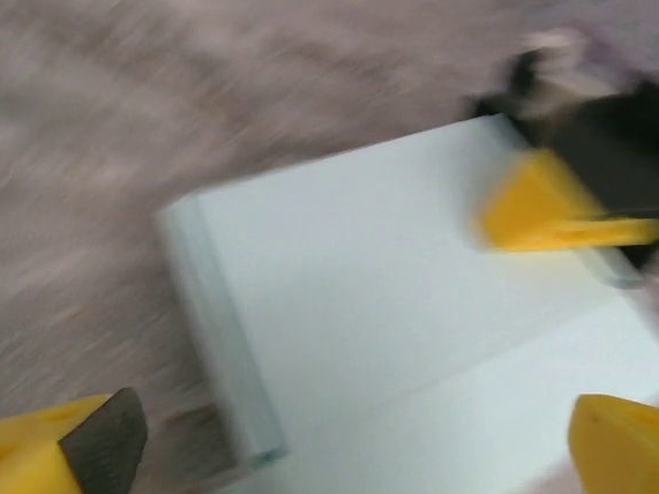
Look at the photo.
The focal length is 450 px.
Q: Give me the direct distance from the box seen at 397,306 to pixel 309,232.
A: 0.043 m
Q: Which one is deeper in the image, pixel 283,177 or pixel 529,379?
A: pixel 283,177
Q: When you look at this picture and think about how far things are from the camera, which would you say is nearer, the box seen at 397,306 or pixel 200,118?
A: the box seen at 397,306
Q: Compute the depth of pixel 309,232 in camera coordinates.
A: 0.172 m
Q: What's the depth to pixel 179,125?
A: 0.244 m
